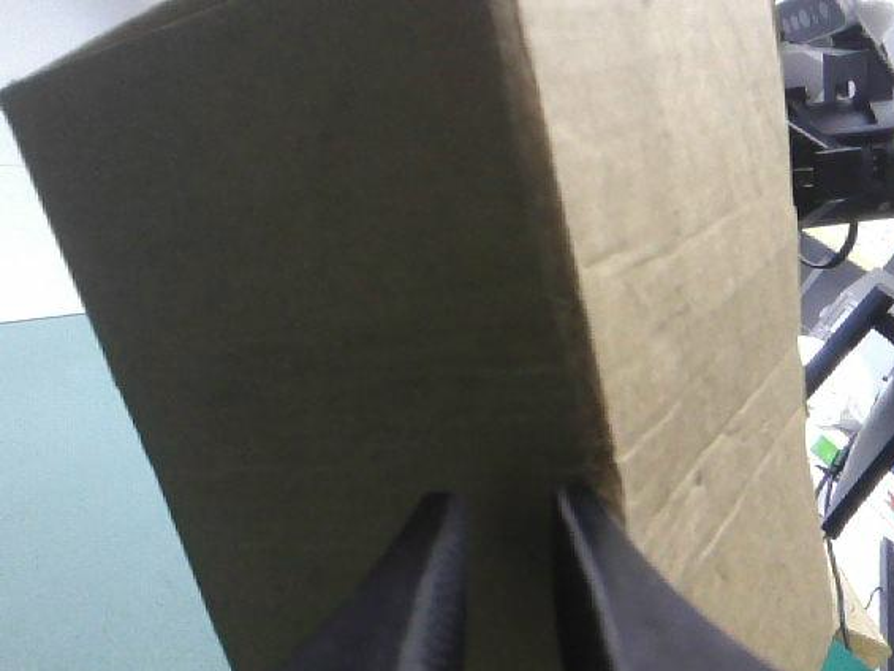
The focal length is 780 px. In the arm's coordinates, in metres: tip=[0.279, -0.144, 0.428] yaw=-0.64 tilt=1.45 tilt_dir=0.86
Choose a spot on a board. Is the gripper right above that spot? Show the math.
Board: at (397, 269)
Where the gripper would land: (510, 546)
Error right in the image ≈ -0.034 m
Error up in the image ≈ 0.019 m
Image right, in the arm's axes = (cos(yaw), sin(yaw)) = (cos(-0.64), sin(-0.64)) = (0.802, -0.597)
Image up, in the arm's axes = (-sin(yaw), cos(yaw)) = (0.597, 0.802)
Move = error right · image right + error up · image up = -0.034 · (0.802, -0.597) + 0.019 · (0.597, 0.802) = (-0.016, 0.036) m
Goal = tip + move = (0.279, -0.144) + (-0.016, 0.036) = (0.263, -0.108) m
Distance to move = √((-0.016)² + 0.036²) = 0.039 m
Lined up (within 0.02 m)? 0.039 ≥ 0.02, so no
